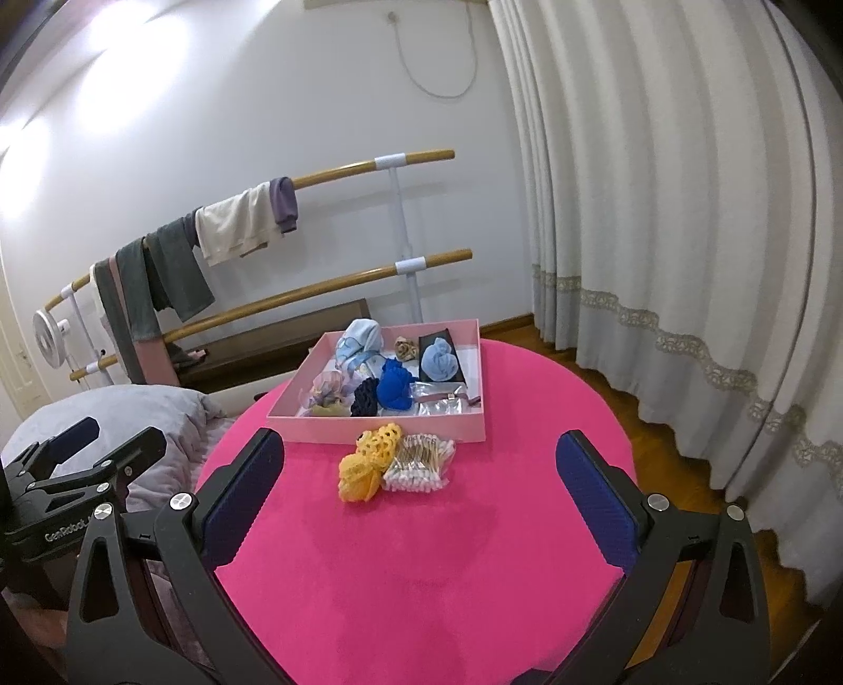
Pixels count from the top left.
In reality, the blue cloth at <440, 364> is 5.0cm wide.
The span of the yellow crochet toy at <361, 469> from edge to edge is 4.0cm.
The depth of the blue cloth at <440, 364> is 44.4cm.
